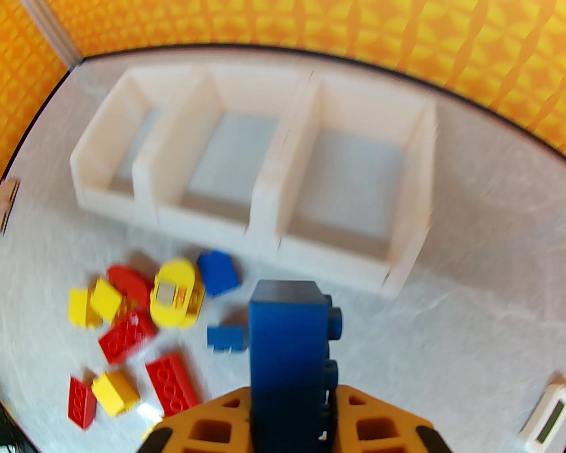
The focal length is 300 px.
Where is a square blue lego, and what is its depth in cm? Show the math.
Pixel: (215, 265)
Endpoints: (209, 252), (225, 292)
Size in pixels = sqrt((225 - 209)^2 + (292 - 252)^2) = 43 px
True size: about 4.0 cm
Depth = focal length * true size / size in pixels = 300 * 4.0 / 43 = 27.9 cm
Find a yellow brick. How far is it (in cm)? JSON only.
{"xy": [112, 390], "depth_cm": 22.6}
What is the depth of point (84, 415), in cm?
22.6
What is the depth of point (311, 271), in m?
0.243
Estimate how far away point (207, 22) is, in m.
0.360
